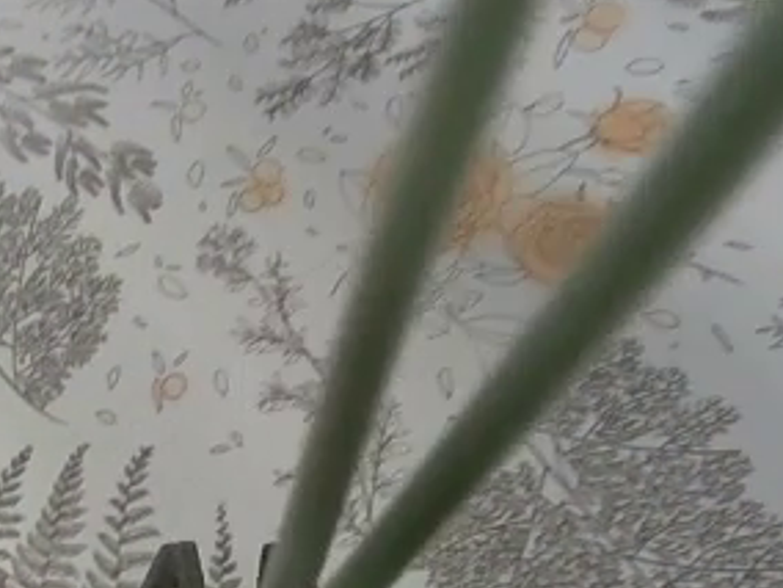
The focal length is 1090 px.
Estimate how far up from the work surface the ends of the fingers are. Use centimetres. 12.7
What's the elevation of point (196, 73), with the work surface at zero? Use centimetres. 0.0
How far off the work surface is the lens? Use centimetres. 26.7
